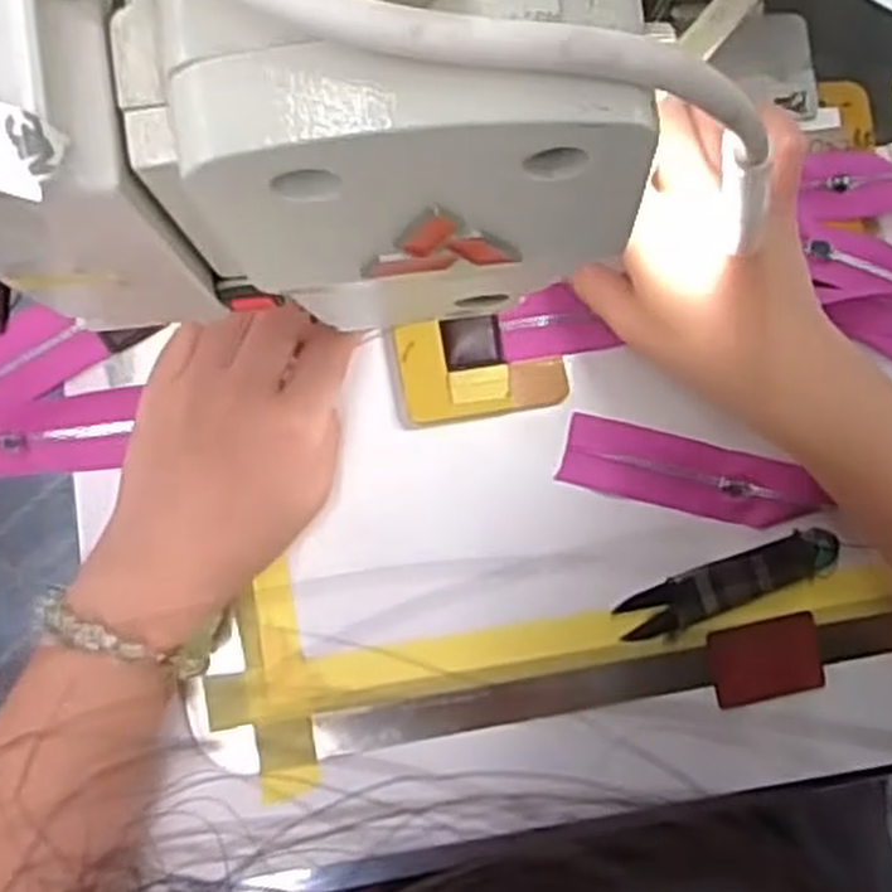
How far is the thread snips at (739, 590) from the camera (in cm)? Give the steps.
Opposite edges: (622, 637), (840, 542)
Actual size ≈ 10.8 cm
Size in pixels = √((840 − 622)² + (637 − 542)²) = 238 px
Focal length ≈ 990 px
Depth = focal length × actual size ÷ size in pixels = 990 × 10.8 ÷ 238 = 44.9 cm
